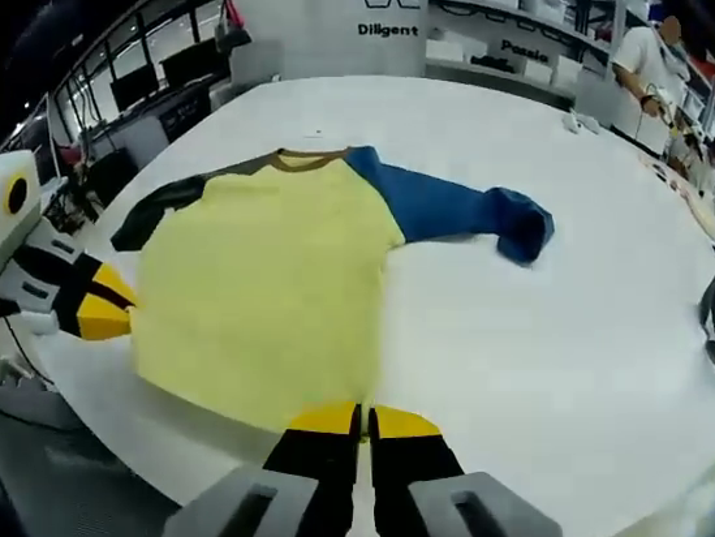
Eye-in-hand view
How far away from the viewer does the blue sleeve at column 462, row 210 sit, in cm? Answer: The blue sleeve at column 462, row 210 is at a depth of 28.8 cm.
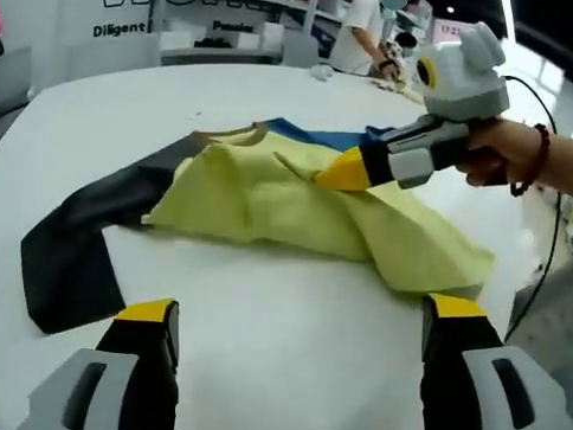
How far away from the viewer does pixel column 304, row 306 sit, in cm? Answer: Pixel column 304, row 306 is at a depth of 18.9 cm.
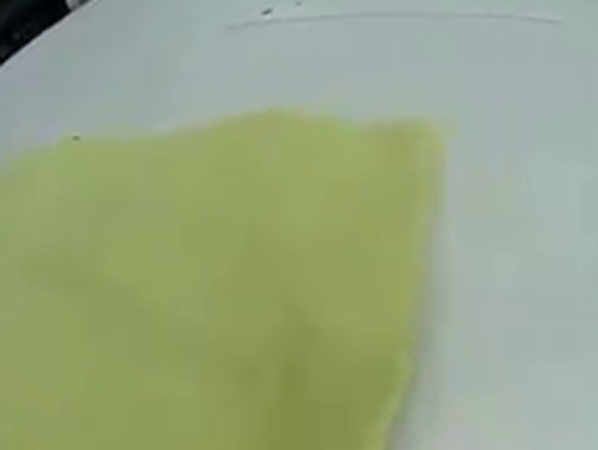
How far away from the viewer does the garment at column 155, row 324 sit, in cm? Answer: The garment at column 155, row 324 is at a depth of 16.4 cm.
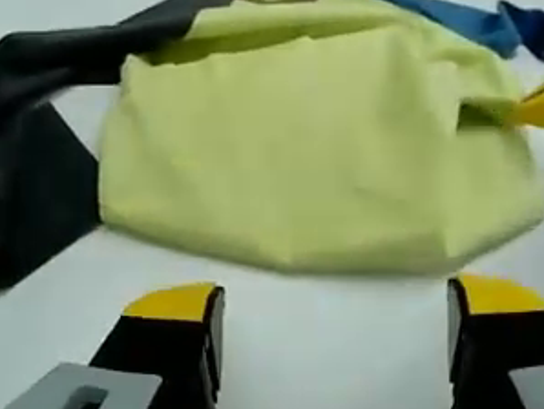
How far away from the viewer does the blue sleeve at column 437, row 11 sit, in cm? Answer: The blue sleeve at column 437, row 11 is at a depth of 35.9 cm.
